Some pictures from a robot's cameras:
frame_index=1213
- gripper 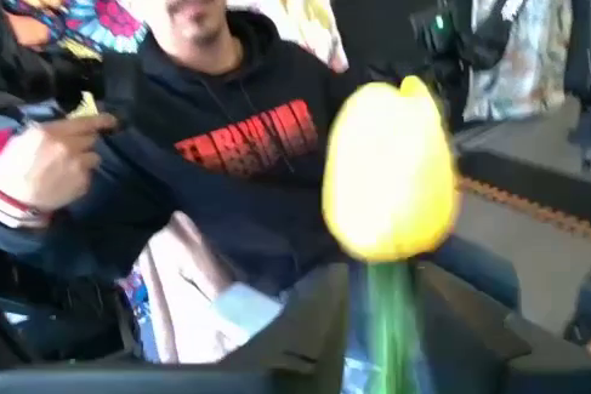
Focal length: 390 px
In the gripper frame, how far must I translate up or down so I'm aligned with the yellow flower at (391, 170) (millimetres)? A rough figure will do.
29 up
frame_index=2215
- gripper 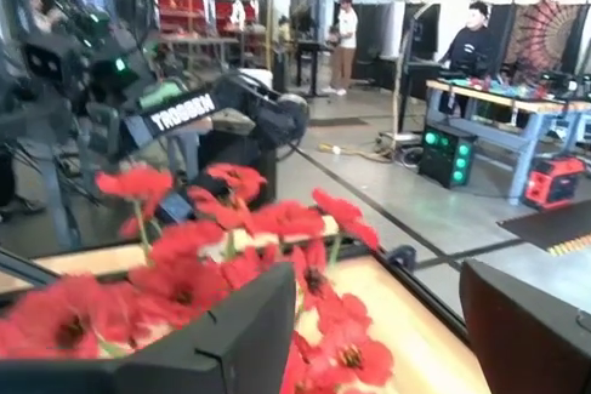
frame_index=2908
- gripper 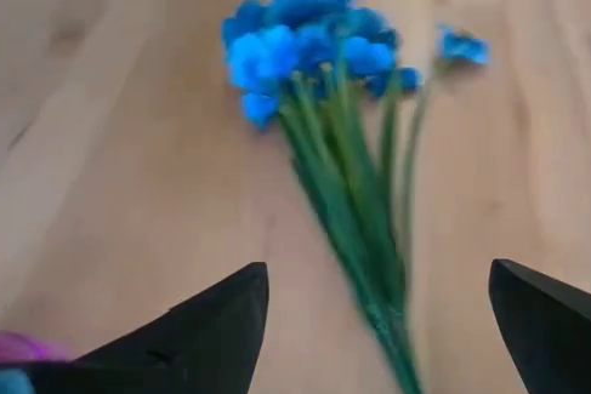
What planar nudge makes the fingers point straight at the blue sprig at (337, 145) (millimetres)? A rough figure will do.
10 to the left, then 17 up
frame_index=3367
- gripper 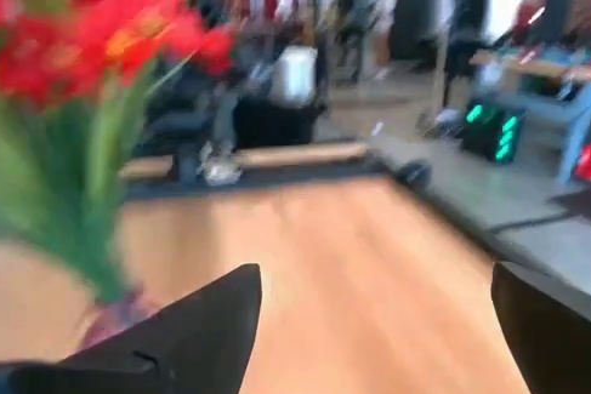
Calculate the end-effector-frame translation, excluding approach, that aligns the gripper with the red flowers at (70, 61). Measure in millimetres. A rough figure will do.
118 to the left, then 59 up
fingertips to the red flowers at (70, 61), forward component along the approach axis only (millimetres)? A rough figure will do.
72
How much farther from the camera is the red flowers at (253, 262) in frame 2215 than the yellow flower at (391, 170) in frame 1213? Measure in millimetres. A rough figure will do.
58
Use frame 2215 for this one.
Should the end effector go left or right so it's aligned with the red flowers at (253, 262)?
left
